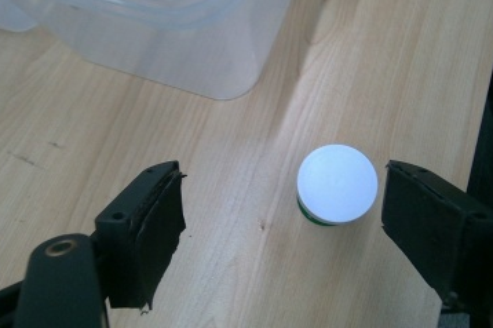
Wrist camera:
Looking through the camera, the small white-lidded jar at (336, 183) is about 6 in away.
